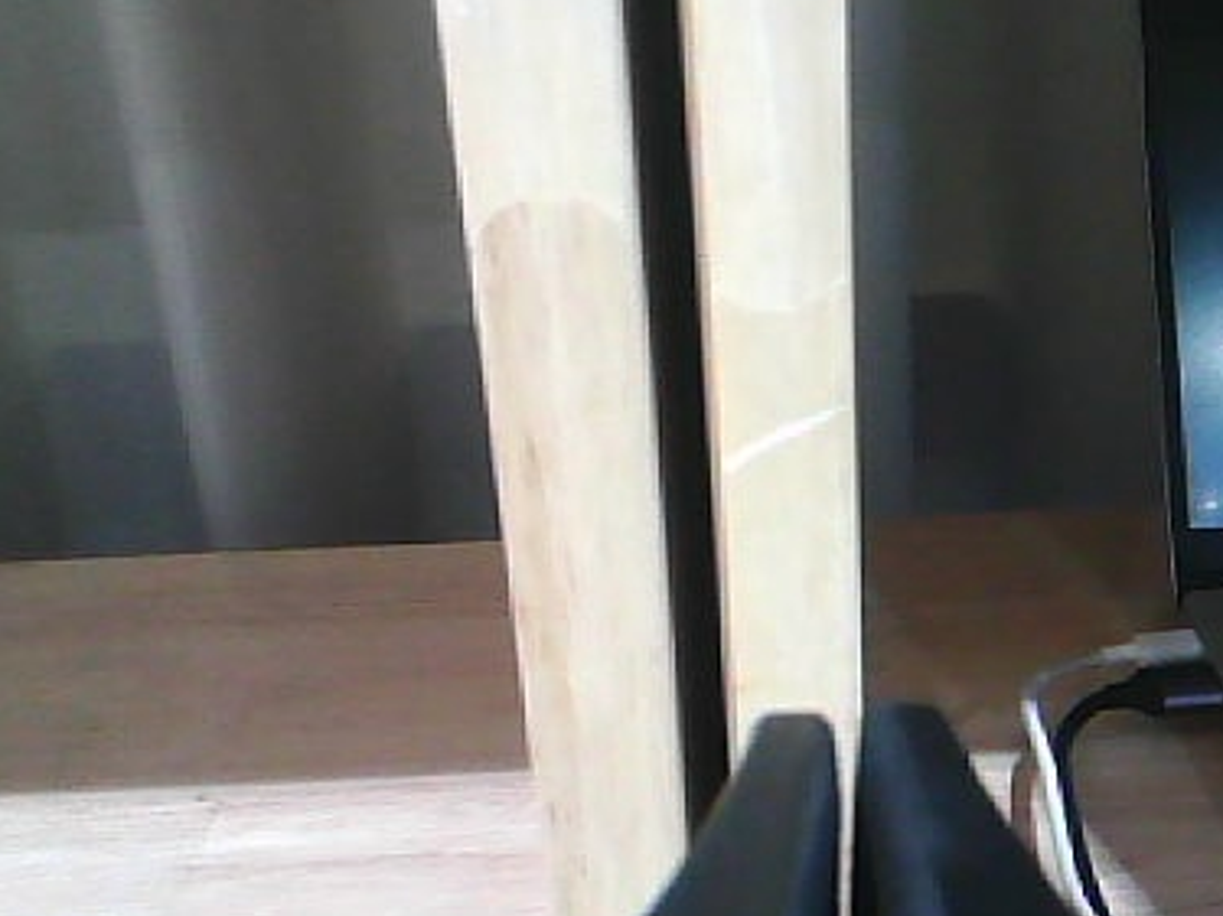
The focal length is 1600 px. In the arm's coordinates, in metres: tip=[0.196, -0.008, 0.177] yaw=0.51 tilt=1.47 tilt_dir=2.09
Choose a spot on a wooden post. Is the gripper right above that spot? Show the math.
Wooden post: pixel (768, 197)
Spot straight below the gripper: below the picture
Gap right in the picture ≈ -0.005 m
Gap up in the picture ≈ 0.052 m
Picture right, in the arm's axes = (cos(yaw), sin(yaw)) = (cos(0.51), sin(0.51)) = (0.873, 0.488)
Picture up, in the arm's axes = (-sin(yaw), cos(yaw)) = (-0.488, 0.873)
Move = gap right × picture right + gap up × picture up = -0.005 × (0.873, 0.488) + 0.052 × (-0.488, 0.873) = (-0.030, 0.043) m
Goal = tip + move = (0.196, -0.008) + (-0.030, 0.043) = (0.166, 0.035) m
Length of the move = √((-0.030)² + 0.043²) = 0.052 m
Lined up (within 0.02 m)? 0.052 ≥ 0.02, so no
